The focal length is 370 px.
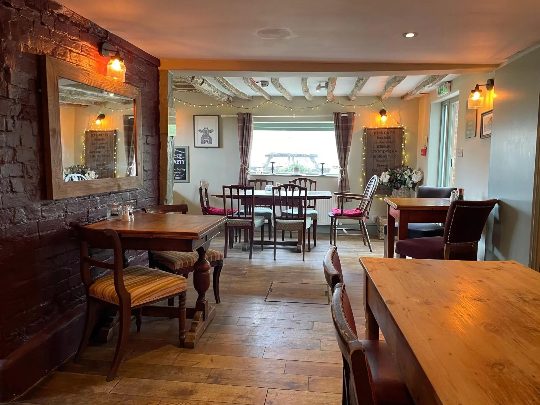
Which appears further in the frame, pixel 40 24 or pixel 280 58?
pixel 280 58

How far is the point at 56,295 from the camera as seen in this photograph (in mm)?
2174

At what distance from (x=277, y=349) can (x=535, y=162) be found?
2336 millimetres

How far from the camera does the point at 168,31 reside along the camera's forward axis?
8.61 ft

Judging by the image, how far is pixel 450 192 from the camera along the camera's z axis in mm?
4000

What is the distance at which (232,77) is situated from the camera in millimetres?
4488

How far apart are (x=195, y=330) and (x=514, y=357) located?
6.36ft

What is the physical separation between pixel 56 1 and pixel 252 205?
9.06 feet

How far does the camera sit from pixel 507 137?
312 cm

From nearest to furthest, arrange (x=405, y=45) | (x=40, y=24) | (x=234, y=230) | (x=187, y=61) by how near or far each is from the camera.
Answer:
(x=40, y=24), (x=405, y=45), (x=187, y=61), (x=234, y=230)

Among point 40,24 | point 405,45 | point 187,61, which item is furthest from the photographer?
point 187,61

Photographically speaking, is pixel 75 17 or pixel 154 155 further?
pixel 154 155

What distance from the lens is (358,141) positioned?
607 cm

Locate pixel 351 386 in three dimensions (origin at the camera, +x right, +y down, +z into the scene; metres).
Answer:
(0.19, 0.44, 0.87)

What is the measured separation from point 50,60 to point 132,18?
0.62m

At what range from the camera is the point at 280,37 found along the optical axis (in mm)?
2740

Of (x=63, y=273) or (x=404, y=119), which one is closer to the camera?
(x=63, y=273)

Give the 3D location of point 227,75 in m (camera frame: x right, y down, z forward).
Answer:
(-0.42, -1.28, 3.70)

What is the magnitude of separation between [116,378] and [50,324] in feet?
1.68

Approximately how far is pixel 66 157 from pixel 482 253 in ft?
11.6

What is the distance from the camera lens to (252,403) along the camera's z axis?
181cm

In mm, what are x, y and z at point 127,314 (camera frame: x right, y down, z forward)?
(-787, 620, 2029)

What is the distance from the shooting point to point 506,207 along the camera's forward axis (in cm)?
310
